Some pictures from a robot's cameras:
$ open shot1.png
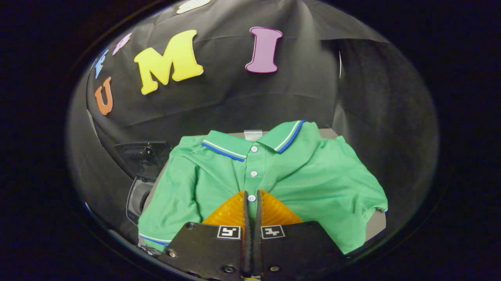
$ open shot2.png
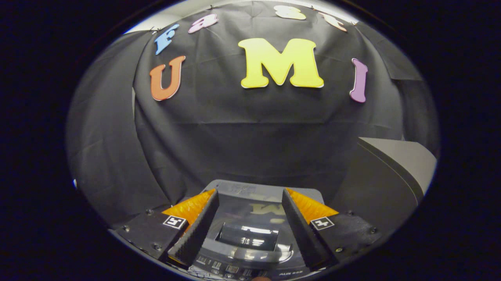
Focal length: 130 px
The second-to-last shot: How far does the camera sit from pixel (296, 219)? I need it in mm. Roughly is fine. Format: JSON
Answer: {"value_mm": 77}
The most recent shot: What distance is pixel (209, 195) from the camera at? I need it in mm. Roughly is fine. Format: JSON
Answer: {"value_mm": 127}
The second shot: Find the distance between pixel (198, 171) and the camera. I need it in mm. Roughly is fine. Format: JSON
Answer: {"value_mm": 740}
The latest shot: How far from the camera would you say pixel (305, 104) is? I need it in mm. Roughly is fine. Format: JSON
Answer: {"value_mm": 503}
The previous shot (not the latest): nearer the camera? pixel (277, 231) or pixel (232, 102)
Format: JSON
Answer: {"value": "pixel (277, 231)"}
